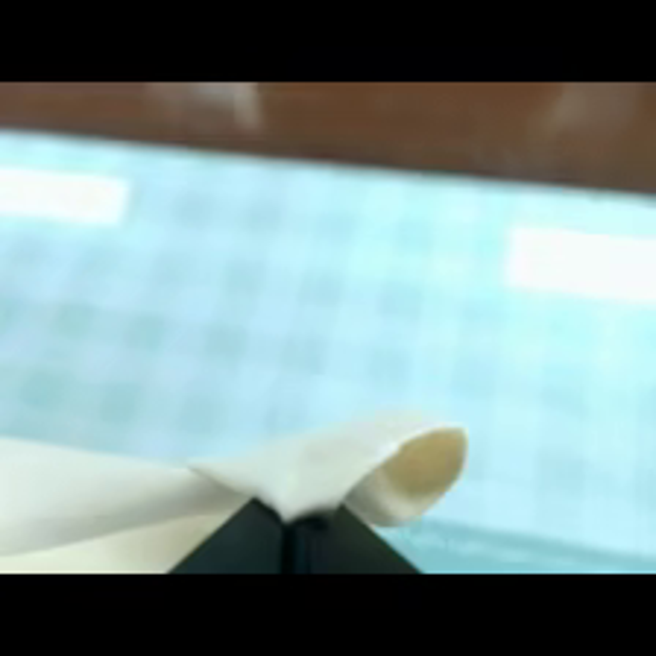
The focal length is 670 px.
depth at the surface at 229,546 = 14.2 centimeters
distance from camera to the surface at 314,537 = 15.1 centimeters
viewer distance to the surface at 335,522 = 15.7 centimeters
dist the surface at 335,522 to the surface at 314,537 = 0.8 centimeters
